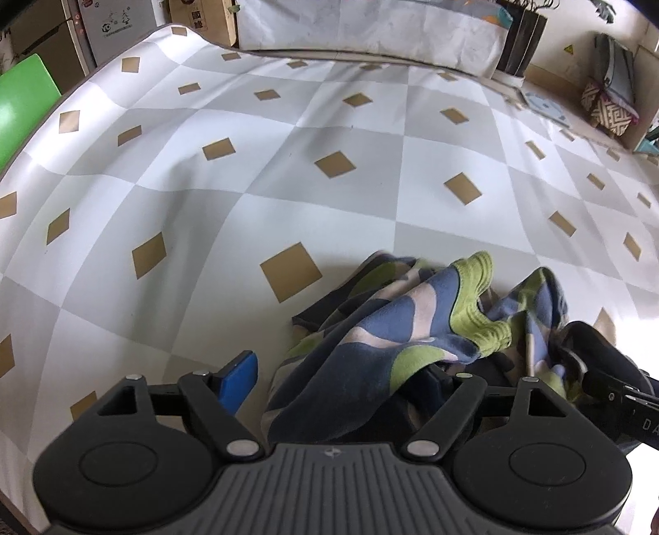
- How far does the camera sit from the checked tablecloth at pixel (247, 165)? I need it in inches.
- 14.5 inches
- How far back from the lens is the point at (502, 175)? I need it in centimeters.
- 38.6 centimeters
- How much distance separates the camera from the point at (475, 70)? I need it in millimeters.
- 1071 millimeters
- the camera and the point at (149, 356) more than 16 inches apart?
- No
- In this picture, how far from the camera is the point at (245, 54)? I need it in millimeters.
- 581 millimeters
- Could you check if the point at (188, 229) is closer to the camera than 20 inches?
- Yes
